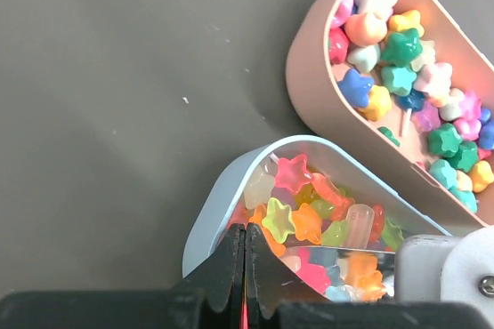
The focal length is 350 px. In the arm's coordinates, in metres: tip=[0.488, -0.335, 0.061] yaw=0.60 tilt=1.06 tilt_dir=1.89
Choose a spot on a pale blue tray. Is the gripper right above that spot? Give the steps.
Pale blue tray: at (207, 214)
Where the gripper would land: (216, 232)
Gap right in the picture ≈ -0.012 m
Gap up in the picture ≈ 0.008 m
Picture right, in the arm's axes = (cos(yaw), sin(yaw)) = (cos(0.60), sin(0.60)) = (0.825, 0.565)
Picture up, in the arm's axes = (-sin(yaw), cos(yaw)) = (-0.565, 0.825)
Move = gap right × picture right + gap up × picture up = -0.012 × (0.825, 0.565) + 0.008 × (-0.565, 0.825) = (-0.014, 0.000) m
Target = tip + move = (0.488, -0.335) + (-0.014, 0.000) = (0.474, -0.335) m
Distance to move = √((-0.014)² + 0.000²) = 0.014 m
Lined up (within 0.02 m)? 0.014 < 0.02, so yes
